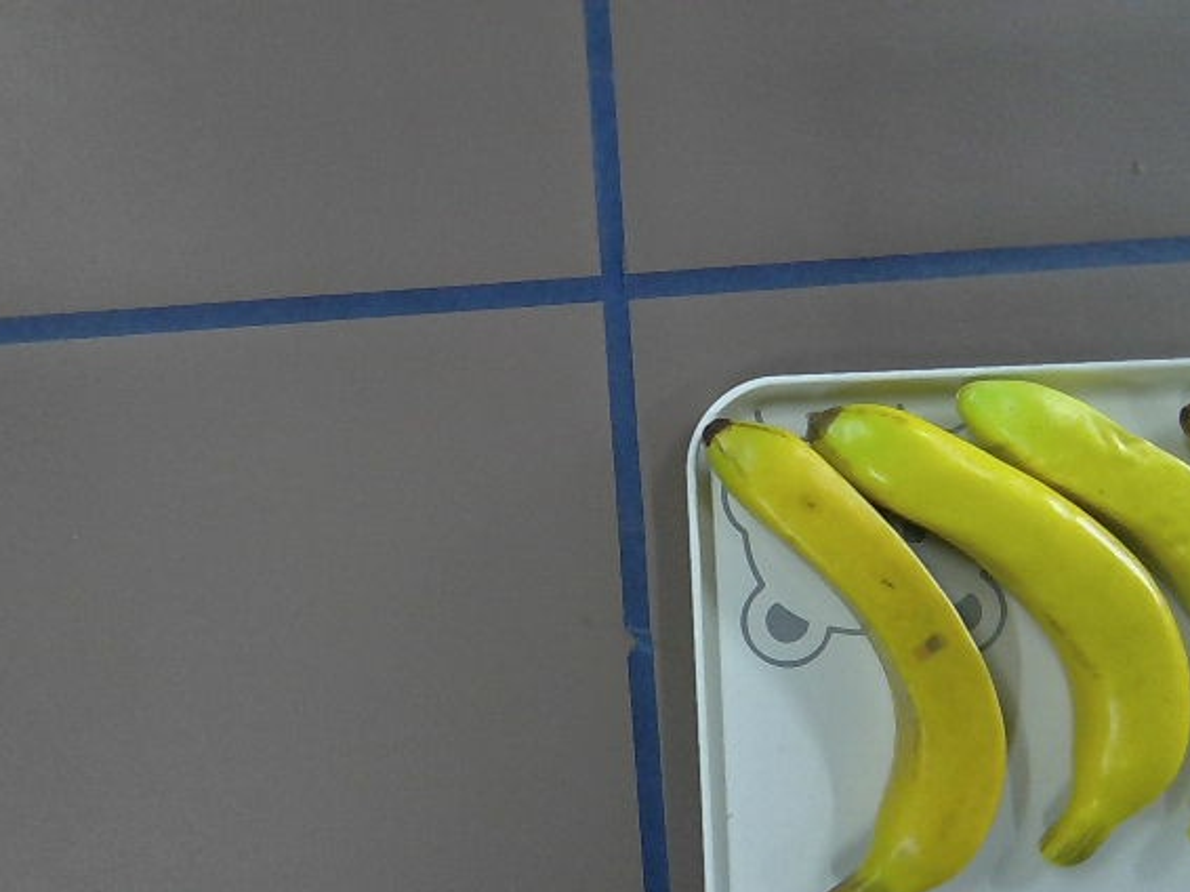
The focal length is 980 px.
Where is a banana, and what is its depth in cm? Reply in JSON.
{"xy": [1100, 609], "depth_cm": 34.7}
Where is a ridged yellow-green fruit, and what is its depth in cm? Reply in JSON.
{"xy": [1134, 484], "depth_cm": 34.8}
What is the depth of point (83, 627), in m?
0.373
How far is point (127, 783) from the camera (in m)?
0.374
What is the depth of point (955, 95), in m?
0.375
